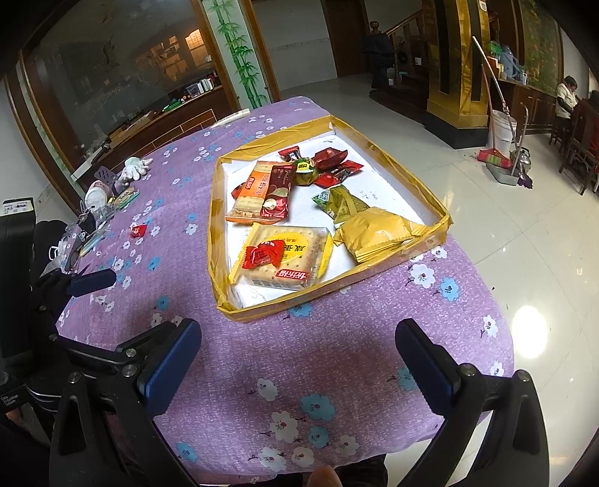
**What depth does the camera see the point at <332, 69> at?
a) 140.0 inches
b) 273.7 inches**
a) 140.0 inches

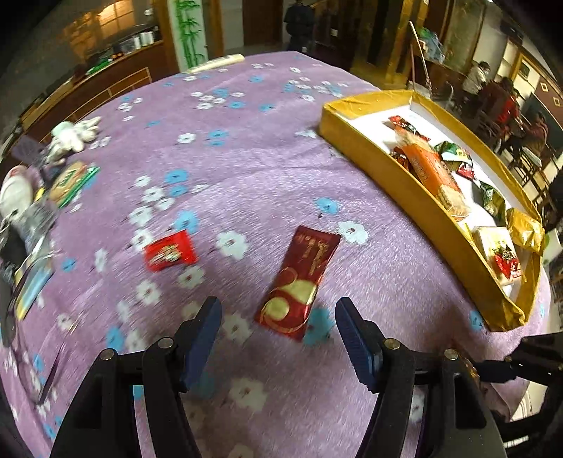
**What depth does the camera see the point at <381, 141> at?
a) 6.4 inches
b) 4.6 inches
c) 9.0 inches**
c) 9.0 inches

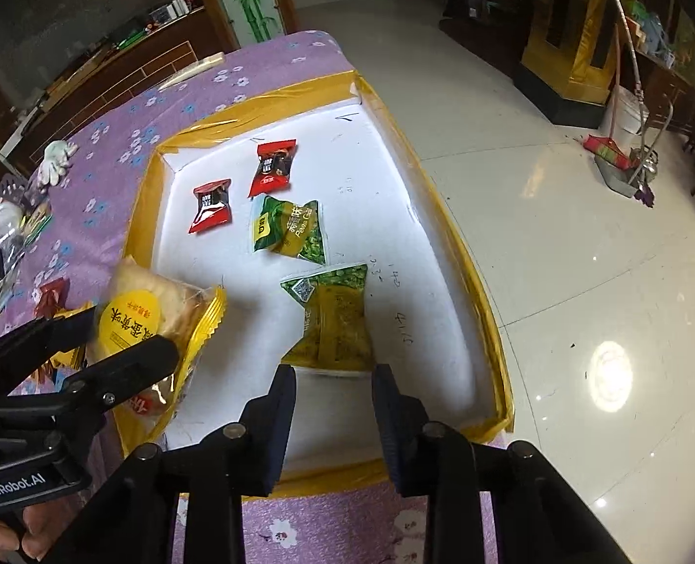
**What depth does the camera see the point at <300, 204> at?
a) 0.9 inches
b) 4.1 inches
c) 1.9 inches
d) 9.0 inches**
d) 9.0 inches

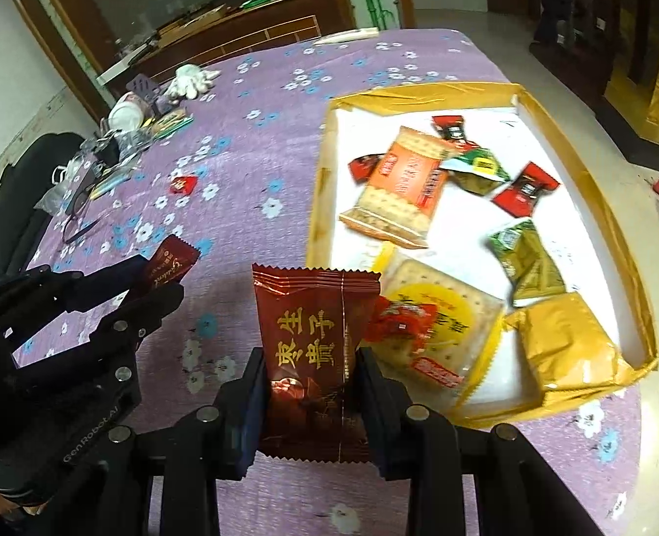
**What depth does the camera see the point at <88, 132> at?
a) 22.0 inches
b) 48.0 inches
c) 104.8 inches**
b) 48.0 inches

